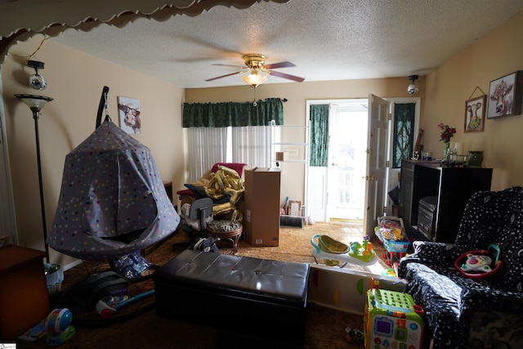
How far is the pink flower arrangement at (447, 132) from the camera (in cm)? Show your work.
Endpoints: (444, 123), (444, 143)
True size ~ 19.5 cm
Size in pixels = 143 - 123 = 20 px
Focal length ~ 250 px
Distance = focal length * true size / size in pixels = 250 * 19.5 / 20 = 243.8 cm
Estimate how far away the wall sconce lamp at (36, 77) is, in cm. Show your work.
Endpoints: (35, 60), (38, 90)
True size ~ 27.6 cm
Size in pixels = sqrt((38 - 35)**2 + (90 - 60)**2) = 30 px
Distance = focal length * true size / size in pixels = 250 * 27.6 / 30 = 230.0 cm
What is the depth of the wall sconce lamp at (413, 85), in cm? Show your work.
Endpoints: (412, 74), (413, 94)
True size ~ 27.7 cm
Size in pixels = sqrt((413 - 412)**2 + (94 - 74)**2) = 20 px
Distance = focal length * true size / size in pixels = 250 * 27.7 / 20 = 346.2 cm
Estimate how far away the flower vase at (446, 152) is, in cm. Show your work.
Endpoints: (447, 141), (446, 160)
True size ~ 18.1 cm
Size in pixels = sqrt((447 - 446)**2 + (160 - 141)**2) = 19 px
Distance = focal length * true size / size in pixels = 250 * 18.1 / 19 = 238.2 cm
